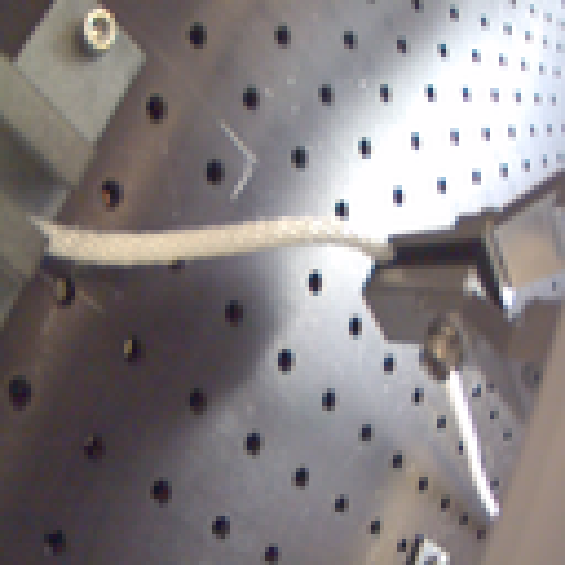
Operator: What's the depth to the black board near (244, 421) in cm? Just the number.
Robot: 15.2
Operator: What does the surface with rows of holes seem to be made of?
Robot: It seems to be made of metal.
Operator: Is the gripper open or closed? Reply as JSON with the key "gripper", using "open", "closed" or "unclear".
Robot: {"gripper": "unclear"}
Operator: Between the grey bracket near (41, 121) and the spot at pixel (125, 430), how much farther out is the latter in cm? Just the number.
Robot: 4.0
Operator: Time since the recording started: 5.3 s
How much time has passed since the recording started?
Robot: 5.3 s
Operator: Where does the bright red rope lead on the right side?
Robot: The rope is off-white, not red; it leads to a dark metal block.
